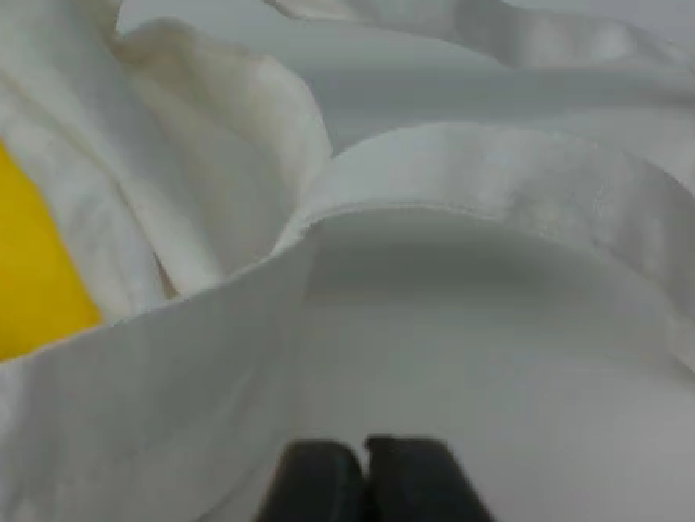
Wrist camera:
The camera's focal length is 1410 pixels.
- From where this photo was taken, how far away is the surface at (x=294, y=499)?
Options: 57 mm | 104 mm
- 104 mm
- distance camera the surface at (x=11, y=202)
Options: 1502 mm | 696 mm | 323 mm | 3242 mm
- 323 mm
- how far away is the surface at (x=294, y=499) from the surface at (x=548, y=480)
Options: 235 mm | 406 mm
- 235 mm
- How distant is the surface at (x=274, y=33) from the surface at (x=11, y=202)?
Options: 56 mm | 106 mm | 201 mm | 381 mm
- 201 mm
- The surface at (x=338, y=475) or the surface at (x=548, y=480), which one's closer?
Options: the surface at (x=338, y=475) | the surface at (x=548, y=480)
- the surface at (x=338, y=475)
- The surface at (x=274, y=33) or the surface at (x=44, y=321): which one is farther away from the camera?
Options: the surface at (x=274, y=33) | the surface at (x=44, y=321)
- the surface at (x=274, y=33)
- please estimate depth for the surface at (x=106, y=514)
Options: 505 mm | 278 mm
- 278 mm
- What's the 3D distance the surface at (x=106, y=514) to the surface at (x=44, y=321)?
Options: 239 mm | 57 mm | 148 mm | 92 mm
- 57 mm
